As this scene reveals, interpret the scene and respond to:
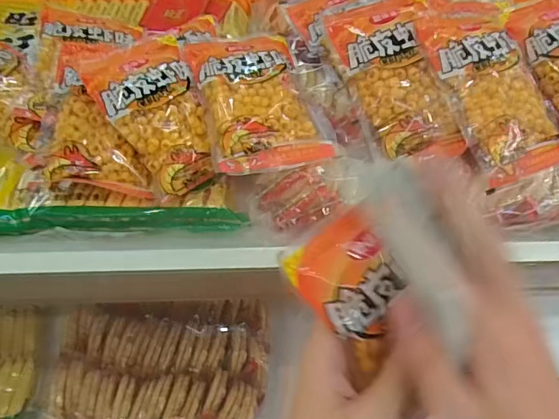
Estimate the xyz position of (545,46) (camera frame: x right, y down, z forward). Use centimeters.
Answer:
(25.2, -15.5, 43.3)

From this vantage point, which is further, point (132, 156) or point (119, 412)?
point (119, 412)

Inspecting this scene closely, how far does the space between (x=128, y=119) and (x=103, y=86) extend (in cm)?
3.9

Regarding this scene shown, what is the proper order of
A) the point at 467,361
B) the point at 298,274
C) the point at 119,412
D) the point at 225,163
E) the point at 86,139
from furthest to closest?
the point at 119,412, the point at 86,139, the point at 225,163, the point at 298,274, the point at 467,361

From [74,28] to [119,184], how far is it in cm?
19.5

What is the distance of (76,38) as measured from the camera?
497 millimetres

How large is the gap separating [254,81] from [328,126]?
0.272 ft

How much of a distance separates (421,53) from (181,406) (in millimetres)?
477

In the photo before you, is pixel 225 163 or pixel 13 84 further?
pixel 13 84

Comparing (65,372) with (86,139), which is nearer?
(86,139)

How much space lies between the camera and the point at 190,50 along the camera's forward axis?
476 mm

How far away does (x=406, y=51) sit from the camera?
42.5 cm

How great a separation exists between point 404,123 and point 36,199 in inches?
13.53

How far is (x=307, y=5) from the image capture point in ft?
1.699

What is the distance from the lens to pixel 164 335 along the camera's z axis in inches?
25.24

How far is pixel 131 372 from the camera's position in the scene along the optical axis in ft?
2.010

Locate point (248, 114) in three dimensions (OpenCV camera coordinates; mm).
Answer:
(-28, -84, 421)

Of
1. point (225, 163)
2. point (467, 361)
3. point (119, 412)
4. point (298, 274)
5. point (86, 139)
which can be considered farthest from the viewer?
point (119, 412)

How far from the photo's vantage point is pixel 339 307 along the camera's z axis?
0.862 feet

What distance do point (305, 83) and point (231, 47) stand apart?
8.2cm

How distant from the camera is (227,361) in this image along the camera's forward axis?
622 mm

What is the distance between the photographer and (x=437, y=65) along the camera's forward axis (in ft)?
1.370

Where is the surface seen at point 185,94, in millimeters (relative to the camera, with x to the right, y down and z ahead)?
(-88, -109, 452)
